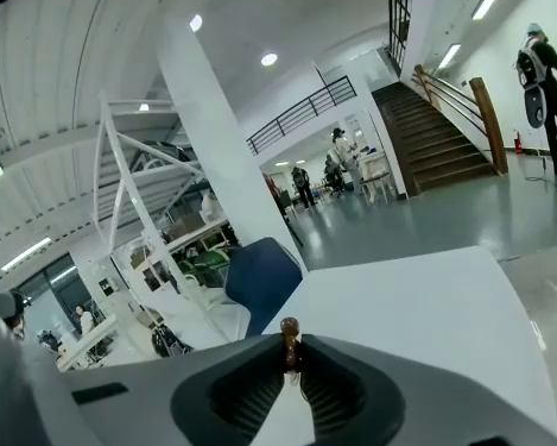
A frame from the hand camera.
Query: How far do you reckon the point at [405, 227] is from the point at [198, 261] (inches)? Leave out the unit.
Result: 75.8
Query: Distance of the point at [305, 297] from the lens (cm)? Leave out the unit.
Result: 56.2
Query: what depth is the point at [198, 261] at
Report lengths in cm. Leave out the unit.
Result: 125.1
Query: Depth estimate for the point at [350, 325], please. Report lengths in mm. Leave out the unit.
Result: 363
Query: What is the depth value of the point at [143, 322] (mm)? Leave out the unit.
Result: 3301
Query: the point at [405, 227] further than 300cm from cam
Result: no
